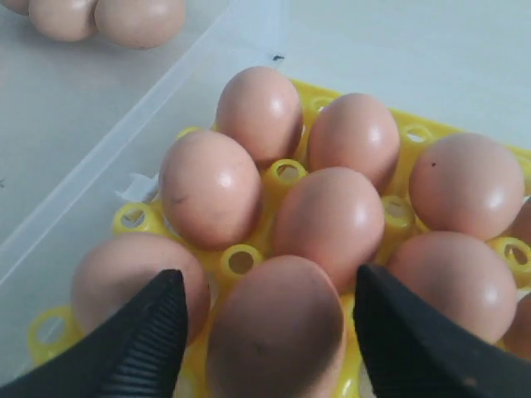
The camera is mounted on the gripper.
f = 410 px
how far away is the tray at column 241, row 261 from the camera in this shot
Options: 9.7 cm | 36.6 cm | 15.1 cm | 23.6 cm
15.1 cm
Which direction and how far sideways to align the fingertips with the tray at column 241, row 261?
1.0 cm left
